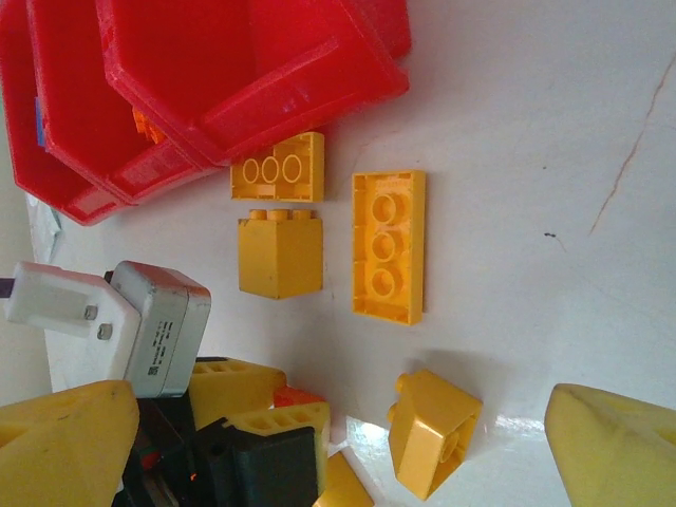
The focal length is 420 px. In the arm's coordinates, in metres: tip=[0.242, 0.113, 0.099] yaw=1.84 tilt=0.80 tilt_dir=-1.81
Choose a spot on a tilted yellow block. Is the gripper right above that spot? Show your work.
Tilted yellow block: at (433, 445)
Where the gripper would land: (495, 323)
Gap right in the image ≈ -0.008 m
Gap up in the image ≈ -0.039 m
Image right, in the arm's axes = (cos(yaw), sin(yaw)) = (cos(1.84), sin(1.84)) = (-0.266, 0.964)
Image up, in the arm's axes = (-sin(yaw), cos(yaw)) = (-0.964, -0.266)
Move = gap right × image right + gap up × image up = -0.008 × (-0.266, 0.964) + (-0.039) × (-0.964, -0.266) = (0.040, 0.003) m
New position = tip + move = (0.242, 0.113) + (0.040, 0.003) = (0.282, 0.116) m
Length of the move = √(0.040² + 0.003²) = 0.040 m
Lined up (within 0.02 m)? 0.040 ≥ 0.02, so no
